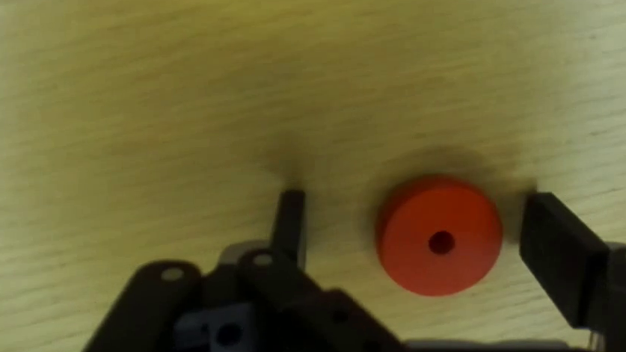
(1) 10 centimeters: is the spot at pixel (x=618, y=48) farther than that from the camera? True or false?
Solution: true
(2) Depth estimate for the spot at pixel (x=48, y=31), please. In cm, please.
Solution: 14.5 centimeters
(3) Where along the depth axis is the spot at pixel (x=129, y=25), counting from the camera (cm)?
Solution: 14.5 centimeters
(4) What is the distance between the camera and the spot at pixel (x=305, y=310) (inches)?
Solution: 3.8 inches
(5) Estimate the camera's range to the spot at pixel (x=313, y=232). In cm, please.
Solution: 16.8 centimeters
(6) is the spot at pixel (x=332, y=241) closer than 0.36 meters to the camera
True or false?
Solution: true
